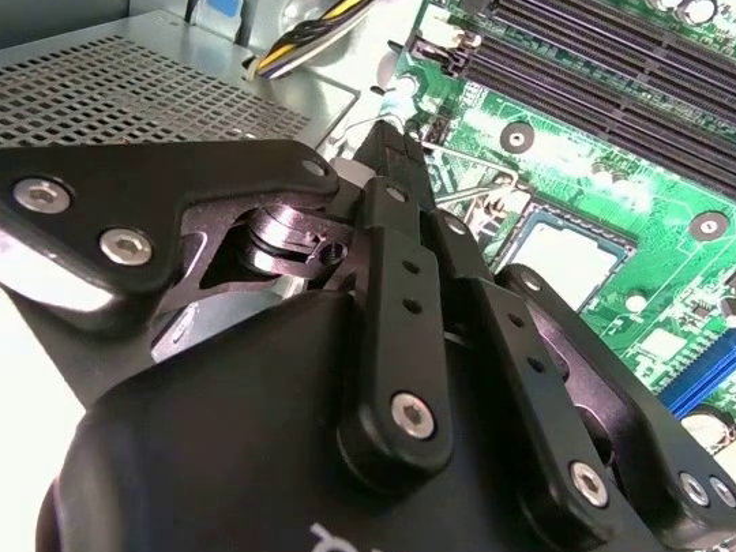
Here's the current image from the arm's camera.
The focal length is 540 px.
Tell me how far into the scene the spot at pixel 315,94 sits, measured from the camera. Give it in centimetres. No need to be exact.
19 cm.
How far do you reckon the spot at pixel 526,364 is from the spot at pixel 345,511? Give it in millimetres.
44 mm.
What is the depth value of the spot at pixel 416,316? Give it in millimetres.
90 mm.
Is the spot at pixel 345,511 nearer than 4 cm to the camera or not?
Nope.
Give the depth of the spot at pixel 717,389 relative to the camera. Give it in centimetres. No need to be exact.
23 cm.
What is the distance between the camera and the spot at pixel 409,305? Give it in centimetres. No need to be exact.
9 cm.
